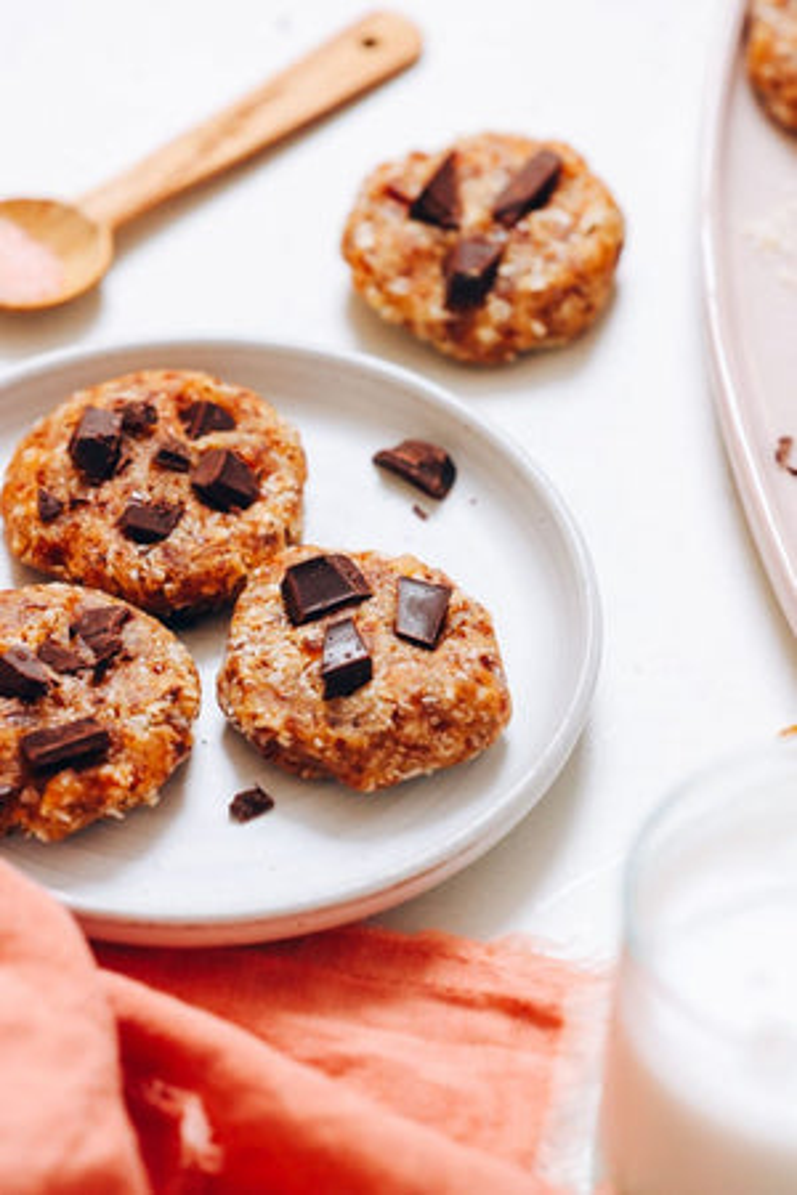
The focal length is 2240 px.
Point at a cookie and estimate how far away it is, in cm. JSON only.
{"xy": [362, 667], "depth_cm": 47.5}
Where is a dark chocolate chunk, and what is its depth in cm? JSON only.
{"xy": [65, 744], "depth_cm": 45.9}
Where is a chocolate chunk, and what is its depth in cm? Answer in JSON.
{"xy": [322, 588], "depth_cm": 48.8}
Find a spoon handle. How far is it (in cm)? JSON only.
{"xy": [264, 115], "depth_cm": 62.9}
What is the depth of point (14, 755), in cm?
46.2
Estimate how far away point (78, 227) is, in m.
0.595
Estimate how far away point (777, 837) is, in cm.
40.3
